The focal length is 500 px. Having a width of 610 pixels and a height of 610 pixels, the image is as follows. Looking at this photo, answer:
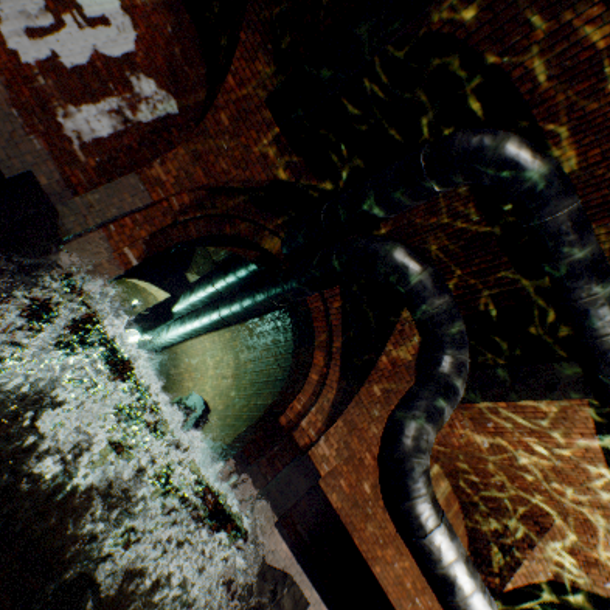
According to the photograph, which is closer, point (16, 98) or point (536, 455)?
point (16, 98)

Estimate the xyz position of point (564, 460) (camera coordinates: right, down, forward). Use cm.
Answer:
(397, 240, 767)

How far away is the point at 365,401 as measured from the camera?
8.44 metres

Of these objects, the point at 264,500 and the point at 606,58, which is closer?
the point at 606,58

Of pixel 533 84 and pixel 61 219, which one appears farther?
pixel 61 219

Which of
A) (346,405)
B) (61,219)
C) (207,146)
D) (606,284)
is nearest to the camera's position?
(606,284)

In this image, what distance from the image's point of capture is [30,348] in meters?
4.04

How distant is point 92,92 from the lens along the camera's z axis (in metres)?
7.24

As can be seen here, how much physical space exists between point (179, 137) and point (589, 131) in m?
5.64

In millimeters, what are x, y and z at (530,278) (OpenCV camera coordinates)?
(2910, -325, 6567)

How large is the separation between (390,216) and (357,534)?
5.36 metres

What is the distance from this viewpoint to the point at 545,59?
5.31 meters

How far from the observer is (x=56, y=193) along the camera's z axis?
6.66 metres

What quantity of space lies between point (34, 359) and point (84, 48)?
5.38m

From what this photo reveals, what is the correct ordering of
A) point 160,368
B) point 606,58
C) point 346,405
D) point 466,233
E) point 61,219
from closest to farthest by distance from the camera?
point 606,58, point 61,219, point 466,233, point 346,405, point 160,368

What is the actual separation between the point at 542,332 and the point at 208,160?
5395 millimetres

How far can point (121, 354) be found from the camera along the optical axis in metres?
16.7

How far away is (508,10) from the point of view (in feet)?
17.1

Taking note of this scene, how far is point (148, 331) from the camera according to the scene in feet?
41.8

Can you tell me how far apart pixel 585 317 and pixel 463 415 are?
10.7 feet

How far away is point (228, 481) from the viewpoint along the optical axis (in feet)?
24.0

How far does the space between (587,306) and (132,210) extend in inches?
234

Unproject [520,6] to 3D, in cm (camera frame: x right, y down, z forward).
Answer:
(213, -295, 514)
